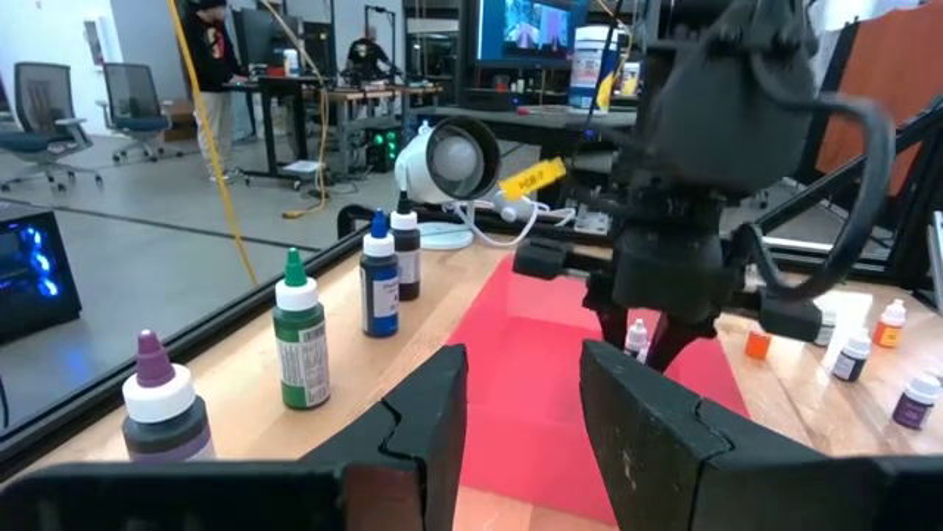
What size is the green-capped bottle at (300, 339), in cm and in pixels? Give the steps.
Real span ≈ 11.6 cm
Edge pixels: (293, 248), (306, 407)
Span in the image = √((306 − 293)² + (407 − 248)²) = 160 px
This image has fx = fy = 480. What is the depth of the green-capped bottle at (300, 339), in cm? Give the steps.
Distance = focal length × real span ÷ span in the image = 480 × 11.6 ÷ 160 = 34.8 cm
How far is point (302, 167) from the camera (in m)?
3.522
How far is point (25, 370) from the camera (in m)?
1.647
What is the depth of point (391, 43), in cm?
382.7
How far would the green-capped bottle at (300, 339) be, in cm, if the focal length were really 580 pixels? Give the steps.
Distance = focal length × real span ÷ span in the image = 580 × 11.6 ÷ 160 = 42.0 cm
